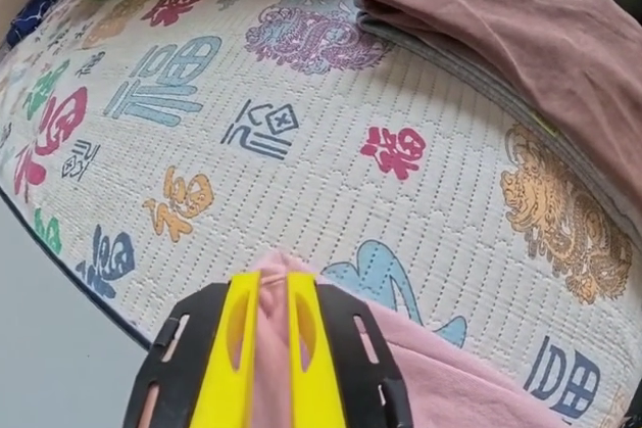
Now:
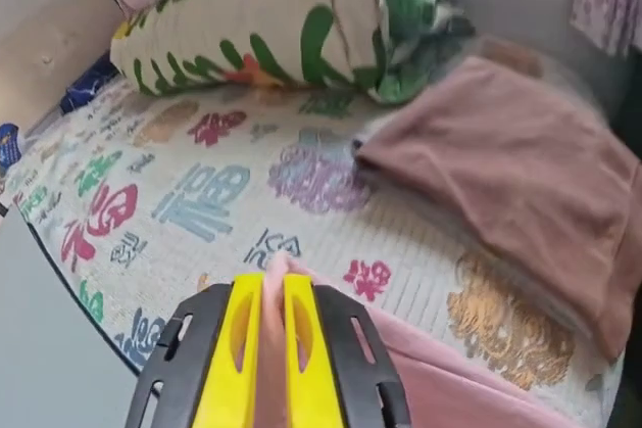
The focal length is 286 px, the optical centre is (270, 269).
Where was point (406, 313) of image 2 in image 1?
[451, 194]
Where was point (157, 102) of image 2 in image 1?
[107, 2]
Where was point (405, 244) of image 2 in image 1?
[439, 109]
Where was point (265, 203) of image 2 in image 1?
[244, 70]
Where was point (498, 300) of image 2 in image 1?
[558, 188]
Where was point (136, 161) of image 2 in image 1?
[85, 64]
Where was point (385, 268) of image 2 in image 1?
[416, 137]
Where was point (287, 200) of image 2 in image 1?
[272, 63]
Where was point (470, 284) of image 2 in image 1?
[524, 163]
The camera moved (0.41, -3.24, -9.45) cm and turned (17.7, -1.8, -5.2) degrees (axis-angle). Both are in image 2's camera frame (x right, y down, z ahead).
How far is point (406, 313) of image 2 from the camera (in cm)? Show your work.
Match in image 1: (451, 194)
Lens distortion: too large to triangulate
Depth by eye ≈ 31.1 cm
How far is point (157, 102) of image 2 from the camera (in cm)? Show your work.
Match in image 1: (107, 2)
Lens distortion: too large to triangulate
Depth by eye ≈ 83.0 cm
